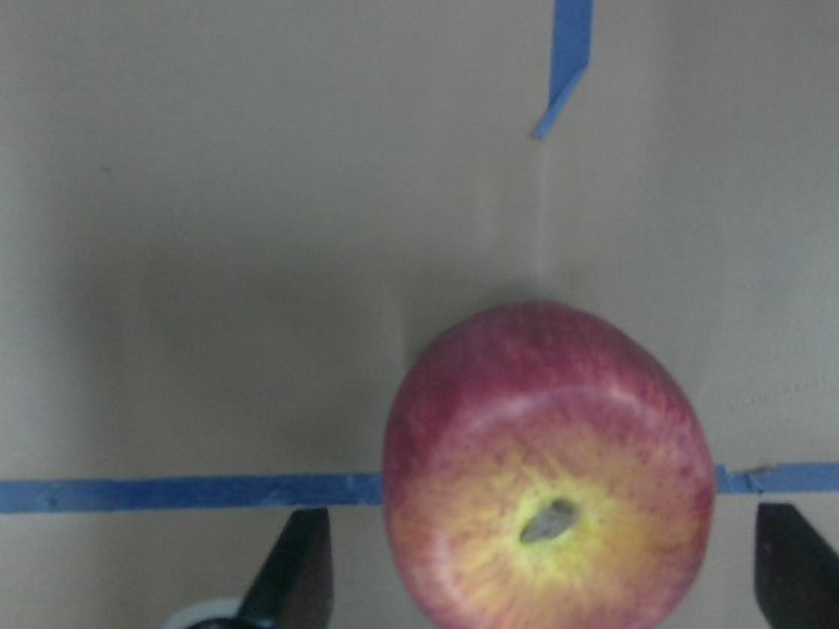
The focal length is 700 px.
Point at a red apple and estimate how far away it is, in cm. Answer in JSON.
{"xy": [548, 467], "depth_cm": 13.1}
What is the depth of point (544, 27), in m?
0.173
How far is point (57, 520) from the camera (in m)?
0.189
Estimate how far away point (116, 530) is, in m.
0.192
